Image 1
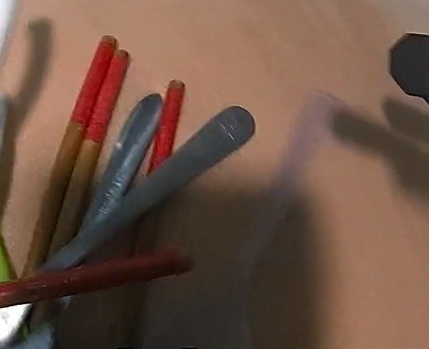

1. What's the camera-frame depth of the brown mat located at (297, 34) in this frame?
19.9 centimetres
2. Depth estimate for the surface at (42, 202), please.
12.6 centimetres
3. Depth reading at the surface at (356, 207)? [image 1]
16.8 centimetres
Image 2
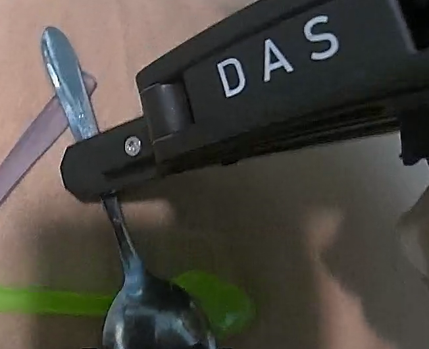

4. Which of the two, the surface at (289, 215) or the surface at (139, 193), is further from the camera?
the surface at (289, 215)
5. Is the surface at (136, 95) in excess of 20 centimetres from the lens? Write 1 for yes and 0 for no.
0
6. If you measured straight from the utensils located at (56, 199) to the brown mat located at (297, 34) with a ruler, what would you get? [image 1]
14.5 centimetres
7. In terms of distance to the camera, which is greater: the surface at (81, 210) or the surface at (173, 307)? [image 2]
the surface at (81, 210)
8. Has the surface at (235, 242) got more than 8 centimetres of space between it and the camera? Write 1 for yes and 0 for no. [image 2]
1
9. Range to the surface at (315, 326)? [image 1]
14.1 centimetres
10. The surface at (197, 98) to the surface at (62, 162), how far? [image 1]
6.0 centimetres
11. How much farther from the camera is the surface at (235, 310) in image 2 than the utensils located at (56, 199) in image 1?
2.0 centimetres
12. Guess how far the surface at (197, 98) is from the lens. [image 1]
16.3 centimetres
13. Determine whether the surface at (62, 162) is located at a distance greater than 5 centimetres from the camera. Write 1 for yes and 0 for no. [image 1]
1
